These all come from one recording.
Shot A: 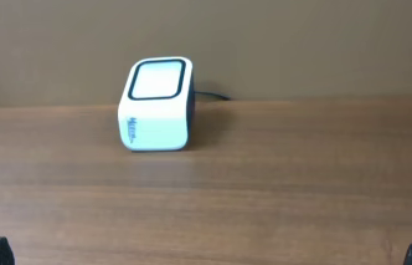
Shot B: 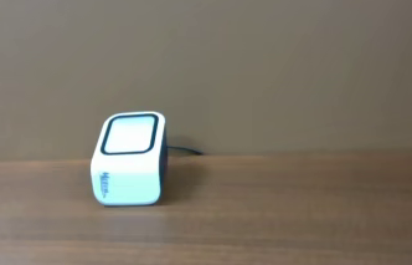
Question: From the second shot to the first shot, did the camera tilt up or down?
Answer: down

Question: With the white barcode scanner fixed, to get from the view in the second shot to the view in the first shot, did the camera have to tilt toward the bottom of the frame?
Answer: yes

